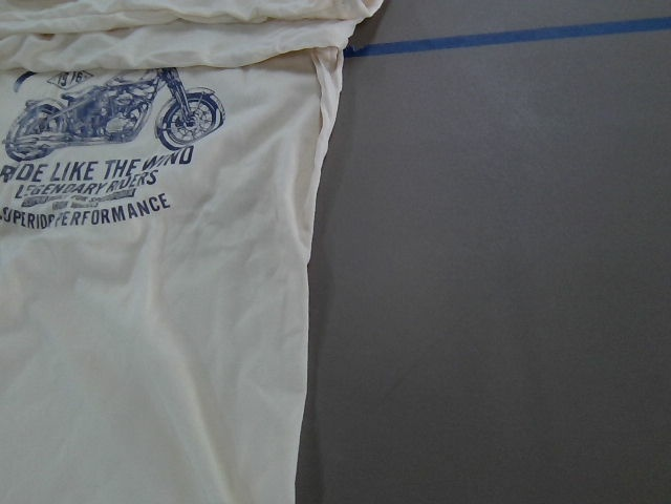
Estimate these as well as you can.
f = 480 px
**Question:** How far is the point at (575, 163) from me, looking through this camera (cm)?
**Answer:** 30.0 centimeters

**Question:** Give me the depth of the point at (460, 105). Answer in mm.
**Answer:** 325 millimeters

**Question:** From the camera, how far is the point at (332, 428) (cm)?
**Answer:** 26.9 centimeters

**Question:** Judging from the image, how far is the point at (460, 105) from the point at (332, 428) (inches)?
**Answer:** 8.7 inches

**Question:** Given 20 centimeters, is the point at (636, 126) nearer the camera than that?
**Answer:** Nope

